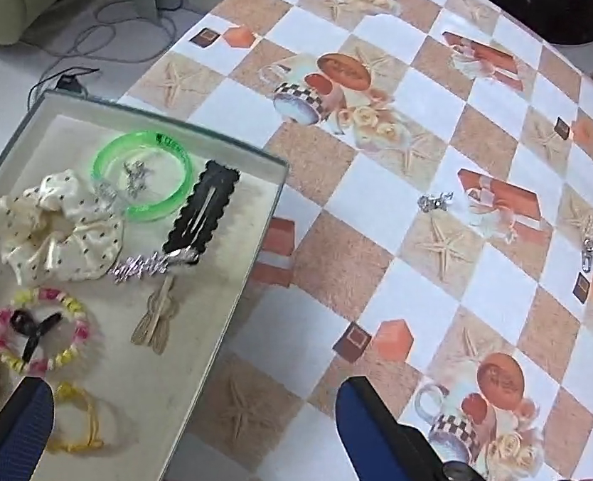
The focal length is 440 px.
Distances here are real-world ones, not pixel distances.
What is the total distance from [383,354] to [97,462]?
216 millimetres

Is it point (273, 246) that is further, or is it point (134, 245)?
point (273, 246)

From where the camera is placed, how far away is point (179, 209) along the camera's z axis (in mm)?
317

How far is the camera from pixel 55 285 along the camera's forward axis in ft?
0.911

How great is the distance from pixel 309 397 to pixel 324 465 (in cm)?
5.0

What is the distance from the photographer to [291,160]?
35.1cm

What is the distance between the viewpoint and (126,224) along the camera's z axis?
306 mm

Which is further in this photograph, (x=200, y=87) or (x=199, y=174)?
(x=200, y=87)

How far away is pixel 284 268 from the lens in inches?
12.56

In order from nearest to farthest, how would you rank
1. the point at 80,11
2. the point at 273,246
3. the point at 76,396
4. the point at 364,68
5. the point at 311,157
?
the point at 76,396 → the point at 273,246 → the point at 311,157 → the point at 364,68 → the point at 80,11

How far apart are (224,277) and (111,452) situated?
147 millimetres

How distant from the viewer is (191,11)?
3.692ft

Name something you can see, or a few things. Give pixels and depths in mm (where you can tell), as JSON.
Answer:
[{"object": "dotted cream scrunchie", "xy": [56, 229], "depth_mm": 278}, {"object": "green bangle", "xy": [146, 173]}, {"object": "checked tablecloth", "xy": [417, 282], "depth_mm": 332}, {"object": "beaded bracelet", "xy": [42, 329]}]

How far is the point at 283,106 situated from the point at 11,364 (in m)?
0.300

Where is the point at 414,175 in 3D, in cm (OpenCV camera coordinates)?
(10.3, -5.5, 36.5)

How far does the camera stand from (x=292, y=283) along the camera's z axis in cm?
31.6

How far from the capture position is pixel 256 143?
351 mm

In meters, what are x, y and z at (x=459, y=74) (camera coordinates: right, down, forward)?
(0.179, -0.172, 0.417)
